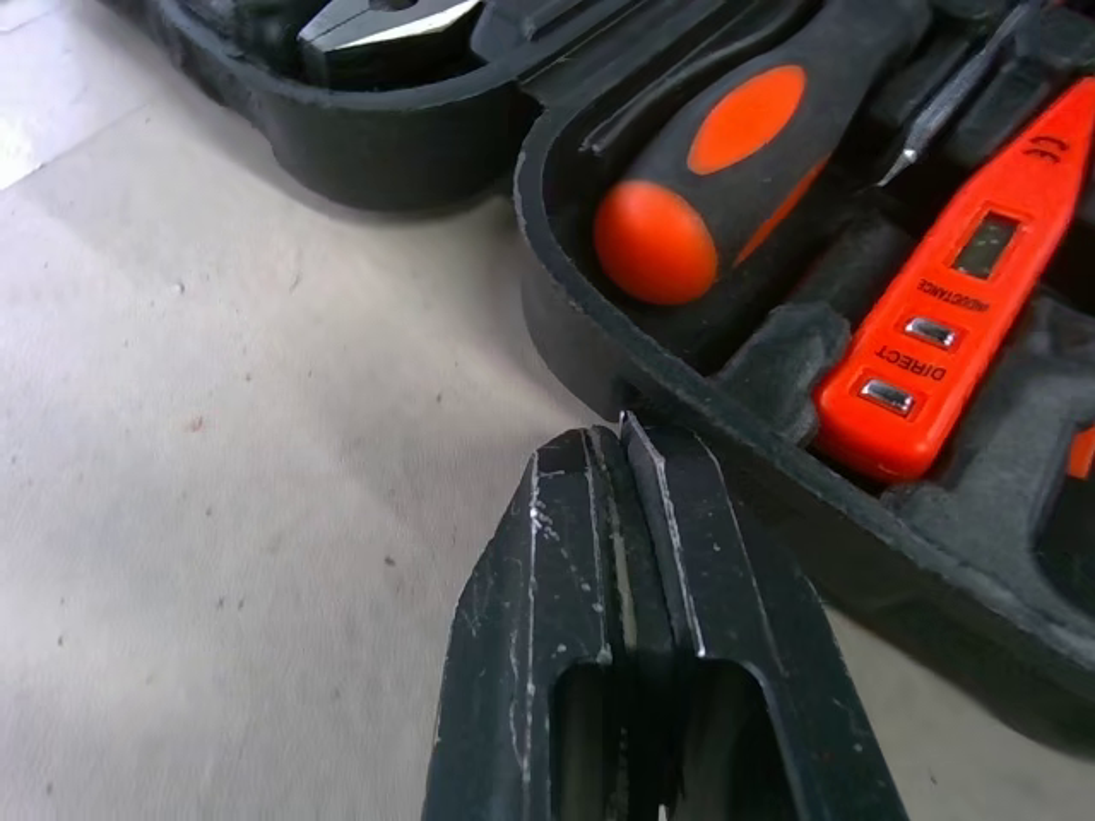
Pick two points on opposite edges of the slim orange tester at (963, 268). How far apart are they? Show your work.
Physical size ≈ 1.8 cm
Edges: (920, 240), (1021, 307)
Apparent size = √((1021 − 920)² + (307 − 240)²) = 121 px
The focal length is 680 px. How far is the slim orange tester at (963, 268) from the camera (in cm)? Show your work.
Distance = focal length × physical size ÷ apparent size = 680 × 1.8 ÷ 121 = 10.1 cm
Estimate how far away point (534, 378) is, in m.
0.114
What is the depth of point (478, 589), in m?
0.066
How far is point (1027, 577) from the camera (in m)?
0.080
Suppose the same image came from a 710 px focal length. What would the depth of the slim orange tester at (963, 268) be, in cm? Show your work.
Distance = focal length × physical size ÷ apparent size = 710 × 1.8 ÷ 121 = 10.6 cm
